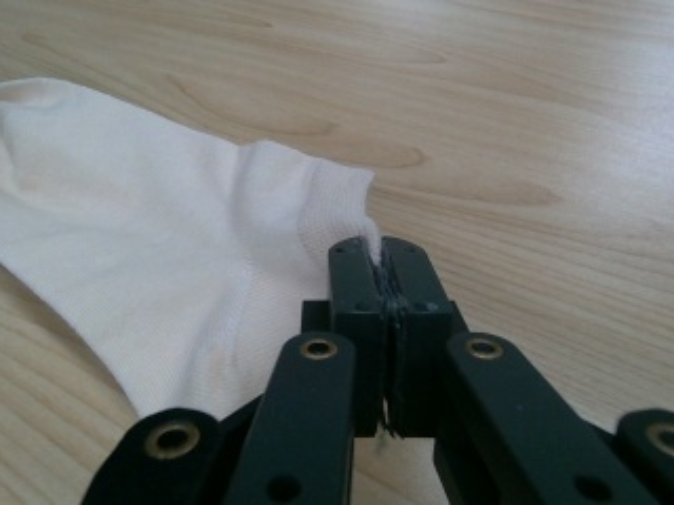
Q: So how far away from us is the surface at (592, 221) in this picture in cm?
A: 15.0 cm
Q: Say the depth of the surface at (590, 331). Give it in cm.
A: 13.0 cm
Q: How far does the camera sit from the surface at (426, 200) in cm?
A: 16.4 cm
Q: How much farther into the scene does the surface at (129, 45) lie than the surface at (502, 295) in cm?
A: 11.2 cm
Q: What distance is there between the surface at (592, 221) and the surface at (129, 45) in cm?
A: 24.8 cm
Q: How far is the surface at (502, 295) to the surface at (95, 335) in cm?
A: 12.1 cm
Q: Depth estimate for the surface at (291, 247), please. Give it in cm.
A: 13.6 cm
Q: the depth at the surface at (95, 335) in cm?
A: 13.2 cm
